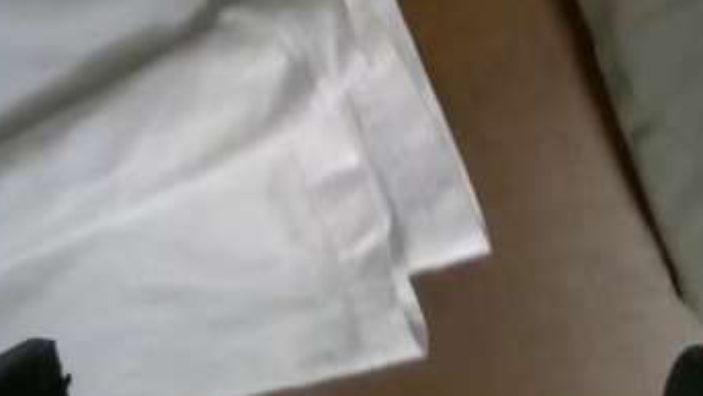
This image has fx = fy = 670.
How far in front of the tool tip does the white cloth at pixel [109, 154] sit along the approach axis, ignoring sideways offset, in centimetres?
roughly 13.0 cm
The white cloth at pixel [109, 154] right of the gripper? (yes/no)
no
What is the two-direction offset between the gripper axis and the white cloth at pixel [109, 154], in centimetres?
left by 8.7 cm and down by 2.9 cm
